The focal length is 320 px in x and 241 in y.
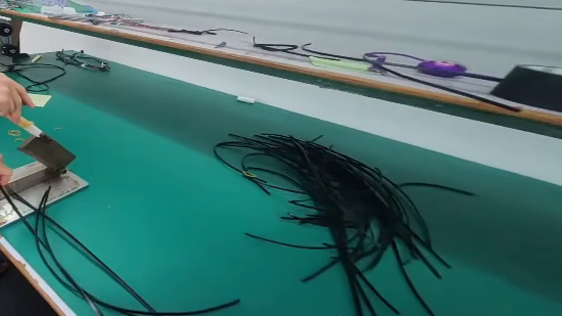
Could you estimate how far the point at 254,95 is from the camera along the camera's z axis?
1.63m

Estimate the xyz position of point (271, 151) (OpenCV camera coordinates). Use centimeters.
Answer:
(-2.0, -2.2, 111.8)

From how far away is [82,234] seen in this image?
55.0cm

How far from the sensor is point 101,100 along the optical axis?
1.10 metres

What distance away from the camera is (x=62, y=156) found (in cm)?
58.6

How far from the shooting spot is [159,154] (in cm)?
88.8

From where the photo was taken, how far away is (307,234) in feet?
2.65

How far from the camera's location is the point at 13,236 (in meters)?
0.48

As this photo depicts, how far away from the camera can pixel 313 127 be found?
4.703 ft

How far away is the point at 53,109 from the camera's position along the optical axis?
91.3 centimetres
